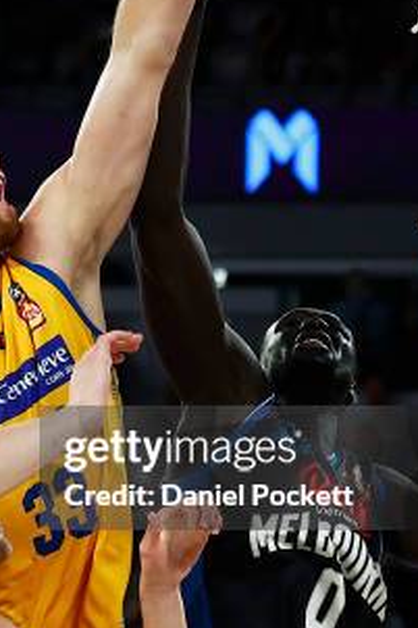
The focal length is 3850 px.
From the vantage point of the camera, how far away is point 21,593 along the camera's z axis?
7.41 meters

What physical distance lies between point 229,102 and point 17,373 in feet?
48.3

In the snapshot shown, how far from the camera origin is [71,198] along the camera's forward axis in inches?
311

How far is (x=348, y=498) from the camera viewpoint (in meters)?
8.51

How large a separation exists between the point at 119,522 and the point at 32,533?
24cm

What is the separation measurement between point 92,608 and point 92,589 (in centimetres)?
4

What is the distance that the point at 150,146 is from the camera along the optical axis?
8149 millimetres

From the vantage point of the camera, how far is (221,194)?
21896 mm

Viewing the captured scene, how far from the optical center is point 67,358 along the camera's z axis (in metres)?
7.64

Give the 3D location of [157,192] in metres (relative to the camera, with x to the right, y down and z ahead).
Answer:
(-0.11, -0.26, 8.30)

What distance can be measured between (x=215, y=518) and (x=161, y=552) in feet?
0.37

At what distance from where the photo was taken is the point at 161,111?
832cm

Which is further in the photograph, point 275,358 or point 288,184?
point 288,184

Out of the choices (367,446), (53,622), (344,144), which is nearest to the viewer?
(53,622)

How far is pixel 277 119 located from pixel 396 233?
94 centimetres

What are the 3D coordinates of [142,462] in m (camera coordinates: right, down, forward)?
(-0.16, 0.35, 9.01)

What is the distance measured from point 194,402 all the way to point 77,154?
76cm

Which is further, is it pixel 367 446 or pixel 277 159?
pixel 277 159

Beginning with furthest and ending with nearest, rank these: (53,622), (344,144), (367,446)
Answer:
(344,144), (367,446), (53,622)

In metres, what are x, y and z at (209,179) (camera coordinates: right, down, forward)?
(0.00, -0.77, 21.95)

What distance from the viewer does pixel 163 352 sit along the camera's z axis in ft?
27.5

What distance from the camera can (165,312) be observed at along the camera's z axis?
8286 mm

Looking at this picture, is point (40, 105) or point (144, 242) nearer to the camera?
point (144, 242)
